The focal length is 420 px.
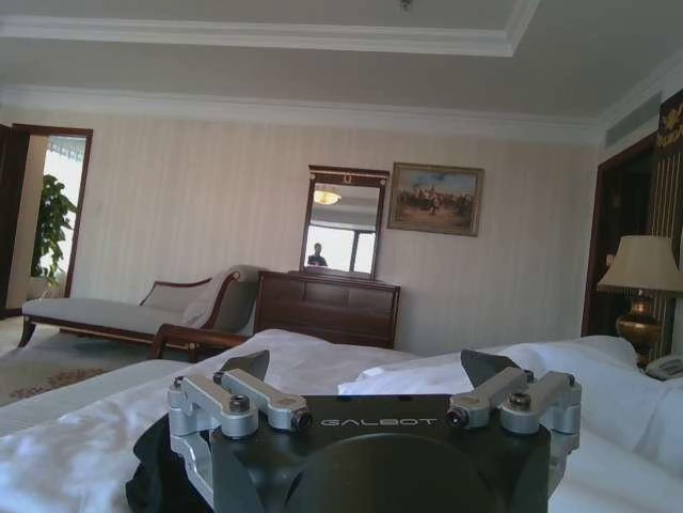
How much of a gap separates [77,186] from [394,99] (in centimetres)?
330.5

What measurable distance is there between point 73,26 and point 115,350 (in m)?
2.551

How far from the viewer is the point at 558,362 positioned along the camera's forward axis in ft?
1.485

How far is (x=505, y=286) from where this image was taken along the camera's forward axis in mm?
3532

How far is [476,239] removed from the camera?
358.7 cm

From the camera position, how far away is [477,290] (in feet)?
11.685

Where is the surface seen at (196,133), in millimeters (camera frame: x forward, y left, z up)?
(3962, 1384, 1203)

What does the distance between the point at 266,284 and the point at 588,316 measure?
2.560 meters

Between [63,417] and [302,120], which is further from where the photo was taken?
[302,120]

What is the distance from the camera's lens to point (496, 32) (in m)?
2.675

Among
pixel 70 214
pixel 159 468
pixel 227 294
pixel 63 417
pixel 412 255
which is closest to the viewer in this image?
pixel 159 468

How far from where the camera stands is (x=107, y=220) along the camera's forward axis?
158.73 inches

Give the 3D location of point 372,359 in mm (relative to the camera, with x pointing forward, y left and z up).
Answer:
(1467, -103, -345)

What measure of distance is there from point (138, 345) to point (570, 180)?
3.997 m

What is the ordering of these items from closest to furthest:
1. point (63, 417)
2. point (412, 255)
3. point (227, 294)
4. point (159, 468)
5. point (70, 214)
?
point (159, 468) < point (63, 417) < point (227, 294) < point (412, 255) < point (70, 214)

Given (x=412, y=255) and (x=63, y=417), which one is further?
(x=412, y=255)

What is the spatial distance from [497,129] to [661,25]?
1397 millimetres

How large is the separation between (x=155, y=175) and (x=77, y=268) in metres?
1.186

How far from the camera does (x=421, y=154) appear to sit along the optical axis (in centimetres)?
368.7

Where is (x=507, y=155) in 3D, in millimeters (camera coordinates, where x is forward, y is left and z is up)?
(3589, -1404, 898)

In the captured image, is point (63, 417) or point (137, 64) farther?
point (137, 64)

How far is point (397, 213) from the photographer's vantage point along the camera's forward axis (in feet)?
12.079

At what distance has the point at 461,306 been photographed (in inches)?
140.62
